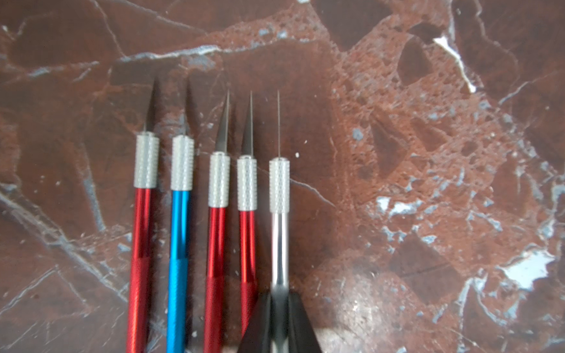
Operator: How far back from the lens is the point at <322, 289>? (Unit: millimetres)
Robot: 96
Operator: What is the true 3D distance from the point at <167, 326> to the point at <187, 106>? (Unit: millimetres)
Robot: 88
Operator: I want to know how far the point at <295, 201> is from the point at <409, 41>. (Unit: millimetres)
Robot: 79
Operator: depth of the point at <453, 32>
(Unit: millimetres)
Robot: 93
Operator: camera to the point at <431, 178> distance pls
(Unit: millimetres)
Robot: 95
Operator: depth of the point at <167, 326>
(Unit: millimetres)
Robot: 90
